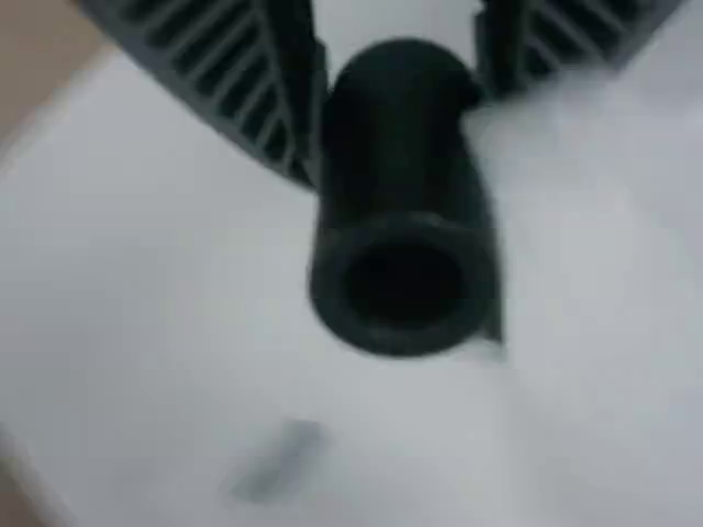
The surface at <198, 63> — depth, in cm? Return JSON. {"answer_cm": 7}
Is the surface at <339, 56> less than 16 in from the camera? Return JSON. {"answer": true}
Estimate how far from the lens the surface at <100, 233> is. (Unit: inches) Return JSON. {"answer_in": 9}
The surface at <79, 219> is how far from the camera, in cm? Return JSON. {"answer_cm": 22}
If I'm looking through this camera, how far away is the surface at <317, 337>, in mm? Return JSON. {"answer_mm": 254}
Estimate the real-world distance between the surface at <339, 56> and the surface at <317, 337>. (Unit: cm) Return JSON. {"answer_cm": 13}
